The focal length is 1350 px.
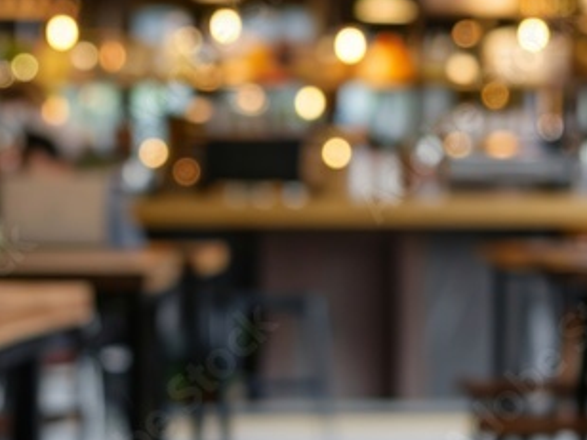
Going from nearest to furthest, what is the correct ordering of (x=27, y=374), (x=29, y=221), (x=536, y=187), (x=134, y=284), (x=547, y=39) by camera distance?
(x=27, y=374)
(x=134, y=284)
(x=29, y=221)
(x=536, y=187)
(x=547, y=39)

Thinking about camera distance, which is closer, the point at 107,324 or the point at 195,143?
the point at 107,324

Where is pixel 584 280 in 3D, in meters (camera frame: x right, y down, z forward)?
(0.78, 0.16, 3.60)

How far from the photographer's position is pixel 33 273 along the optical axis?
10.2 feet

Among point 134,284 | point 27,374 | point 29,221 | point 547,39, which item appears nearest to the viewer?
point 27,374

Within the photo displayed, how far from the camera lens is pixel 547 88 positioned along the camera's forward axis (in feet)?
26.8

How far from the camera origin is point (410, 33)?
8.53 meters

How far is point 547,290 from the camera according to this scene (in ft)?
19.4

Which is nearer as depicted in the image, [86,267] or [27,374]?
[27,374]

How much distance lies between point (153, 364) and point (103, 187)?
2.63 feet

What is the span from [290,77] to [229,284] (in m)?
2.16

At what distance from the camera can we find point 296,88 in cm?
851

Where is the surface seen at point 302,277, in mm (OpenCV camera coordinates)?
(40, 260, 6134)

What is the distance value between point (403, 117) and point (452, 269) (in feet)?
9.59

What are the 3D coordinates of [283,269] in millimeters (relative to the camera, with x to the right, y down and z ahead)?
(-46, 225, 6135)

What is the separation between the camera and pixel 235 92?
833cm

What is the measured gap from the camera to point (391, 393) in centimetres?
606

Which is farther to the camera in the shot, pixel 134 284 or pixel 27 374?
pixel 134 284

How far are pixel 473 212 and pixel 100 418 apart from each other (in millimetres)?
1750

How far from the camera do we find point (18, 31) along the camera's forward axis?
342 inches

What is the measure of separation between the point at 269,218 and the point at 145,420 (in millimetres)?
2566

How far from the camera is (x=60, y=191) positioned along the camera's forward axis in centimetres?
401

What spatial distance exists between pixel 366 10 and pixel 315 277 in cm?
248
